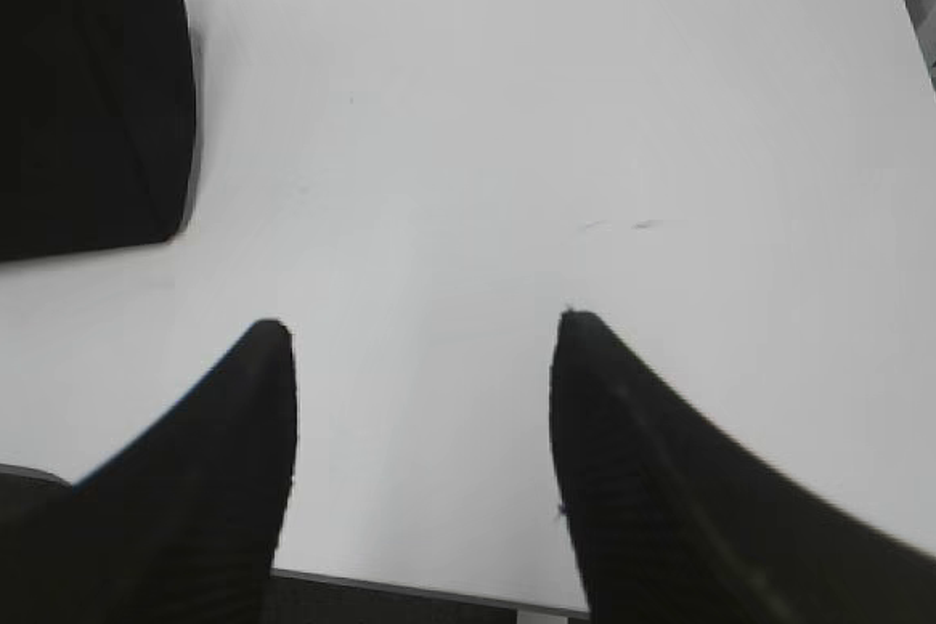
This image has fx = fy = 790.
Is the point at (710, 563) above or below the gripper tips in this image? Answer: below
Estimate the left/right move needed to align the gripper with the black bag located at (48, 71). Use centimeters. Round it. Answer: left: 13 cm
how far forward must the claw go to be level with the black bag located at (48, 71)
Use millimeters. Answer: 185 mm
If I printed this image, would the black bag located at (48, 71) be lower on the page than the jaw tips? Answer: no
